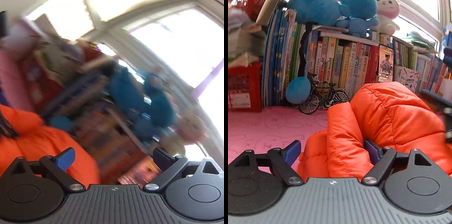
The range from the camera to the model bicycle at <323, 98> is 0.388 m.
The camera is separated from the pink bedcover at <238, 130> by 0.216 m.
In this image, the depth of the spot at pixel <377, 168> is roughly 0.069 m.
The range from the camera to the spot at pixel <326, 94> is 0.408 m.
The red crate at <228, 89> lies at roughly 0.253 m from the camera.
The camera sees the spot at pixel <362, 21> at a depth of 0.348 m.
